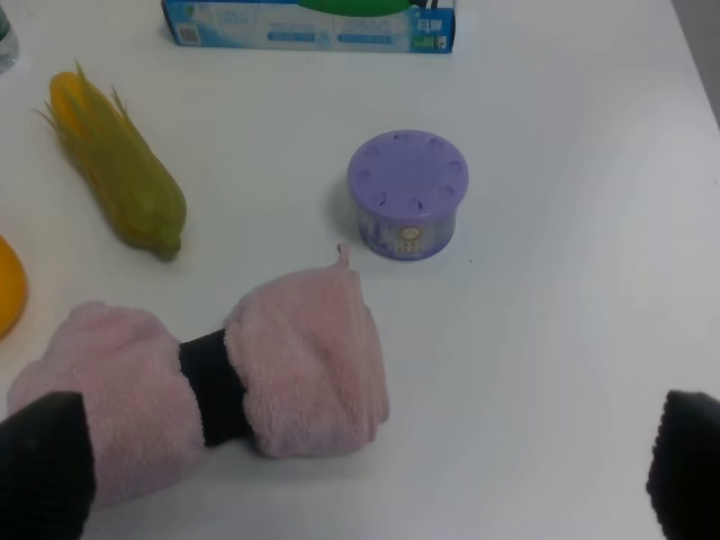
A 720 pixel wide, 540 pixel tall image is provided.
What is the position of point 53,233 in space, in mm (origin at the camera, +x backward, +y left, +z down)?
(-476, 213, -25)

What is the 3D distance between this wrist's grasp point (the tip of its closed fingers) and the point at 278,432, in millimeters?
228

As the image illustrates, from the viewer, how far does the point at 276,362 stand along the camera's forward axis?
335 mm

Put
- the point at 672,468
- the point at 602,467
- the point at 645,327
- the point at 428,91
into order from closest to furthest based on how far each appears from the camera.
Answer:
the point at 672,468 < the point at 602,467 < the point at 645,327 < the point at 428,91

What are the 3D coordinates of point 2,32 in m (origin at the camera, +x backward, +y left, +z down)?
(-0.573, 0.298, -0.198)

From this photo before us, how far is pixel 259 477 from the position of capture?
37.2 centimetres

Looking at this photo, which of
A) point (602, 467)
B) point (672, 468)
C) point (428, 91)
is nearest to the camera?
point (672, 468)

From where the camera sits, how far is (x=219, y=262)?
18.11 inches

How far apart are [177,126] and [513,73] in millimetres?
277

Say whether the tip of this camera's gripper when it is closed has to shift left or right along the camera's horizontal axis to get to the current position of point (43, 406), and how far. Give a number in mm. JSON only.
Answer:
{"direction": "left", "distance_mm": 52}

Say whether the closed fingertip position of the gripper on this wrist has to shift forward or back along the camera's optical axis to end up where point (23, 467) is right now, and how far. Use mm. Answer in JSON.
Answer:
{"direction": "back", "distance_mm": 25}

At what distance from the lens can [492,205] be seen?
48.5cm

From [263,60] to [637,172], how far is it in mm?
316

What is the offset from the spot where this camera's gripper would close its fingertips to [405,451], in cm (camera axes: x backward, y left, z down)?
(-26.0, -2.1, 7.0)

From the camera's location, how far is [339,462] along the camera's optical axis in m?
0.376

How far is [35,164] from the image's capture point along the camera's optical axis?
516 millimetres

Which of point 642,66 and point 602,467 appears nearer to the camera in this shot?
point 602,467

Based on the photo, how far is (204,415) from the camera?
13.49 inches

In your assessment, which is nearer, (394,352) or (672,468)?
(672,468)

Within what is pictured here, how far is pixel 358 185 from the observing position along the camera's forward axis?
42.5 centimetres

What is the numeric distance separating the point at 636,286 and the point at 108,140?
0.361 m

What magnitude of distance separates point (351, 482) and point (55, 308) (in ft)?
0.722

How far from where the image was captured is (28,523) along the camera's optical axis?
98 millimetres

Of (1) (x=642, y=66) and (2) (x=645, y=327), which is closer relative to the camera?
(2) (x=645, y=327)

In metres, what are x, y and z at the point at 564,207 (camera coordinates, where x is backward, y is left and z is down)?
(-0.483, -0.142, -0.044)

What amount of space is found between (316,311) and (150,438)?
98 mm

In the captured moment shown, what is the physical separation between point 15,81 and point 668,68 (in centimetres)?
54.2
